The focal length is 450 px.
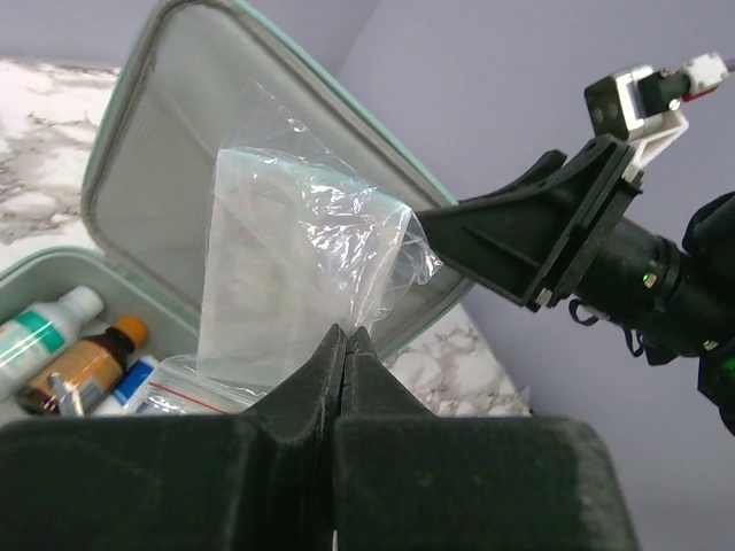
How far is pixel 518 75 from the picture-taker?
2.061 ft

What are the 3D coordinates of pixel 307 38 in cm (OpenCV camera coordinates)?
(-10.3, -39.6, 73.0)

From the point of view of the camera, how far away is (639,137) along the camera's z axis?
0.264 meters

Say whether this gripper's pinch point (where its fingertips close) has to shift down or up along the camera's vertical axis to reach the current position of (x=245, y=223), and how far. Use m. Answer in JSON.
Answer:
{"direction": "up", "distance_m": 0.038}

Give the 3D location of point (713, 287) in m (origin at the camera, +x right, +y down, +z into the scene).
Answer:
(0.200, 0.004, 0.259)

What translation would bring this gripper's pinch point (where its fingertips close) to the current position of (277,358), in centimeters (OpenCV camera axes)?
(-2.8, 1.0, 1.6)

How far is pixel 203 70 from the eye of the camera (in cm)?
26.6

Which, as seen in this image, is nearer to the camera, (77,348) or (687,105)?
(77,348)

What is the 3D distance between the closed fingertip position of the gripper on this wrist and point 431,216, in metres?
0.120

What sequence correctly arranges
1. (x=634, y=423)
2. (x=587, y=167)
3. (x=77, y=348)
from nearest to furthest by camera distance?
(x=587, y=167)
(x=77, y=348)
(x=634, y=423)

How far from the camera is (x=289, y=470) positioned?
1.85 inches

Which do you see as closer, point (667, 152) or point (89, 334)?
point (89, 334)

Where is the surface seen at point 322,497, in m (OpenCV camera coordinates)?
(-0.006, 0.029, 0.060)

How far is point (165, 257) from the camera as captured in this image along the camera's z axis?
1.168 feet

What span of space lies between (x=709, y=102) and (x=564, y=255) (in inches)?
16.45

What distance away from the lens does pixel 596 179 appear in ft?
0.752

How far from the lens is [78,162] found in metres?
0.483

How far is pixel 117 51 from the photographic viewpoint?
56.9 centimetres

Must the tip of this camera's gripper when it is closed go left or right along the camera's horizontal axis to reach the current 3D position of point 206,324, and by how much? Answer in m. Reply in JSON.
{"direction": "left", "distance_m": 0.055}

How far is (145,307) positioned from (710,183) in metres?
0.616

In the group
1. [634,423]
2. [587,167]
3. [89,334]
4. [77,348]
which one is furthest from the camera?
[634,423]

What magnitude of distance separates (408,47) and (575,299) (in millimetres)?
601

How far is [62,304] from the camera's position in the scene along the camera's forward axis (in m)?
0.368

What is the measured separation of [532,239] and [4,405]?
1.334ft

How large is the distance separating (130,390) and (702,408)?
67.8 centimetres

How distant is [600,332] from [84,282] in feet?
2.105

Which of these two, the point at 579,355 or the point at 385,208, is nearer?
the point at 385,208
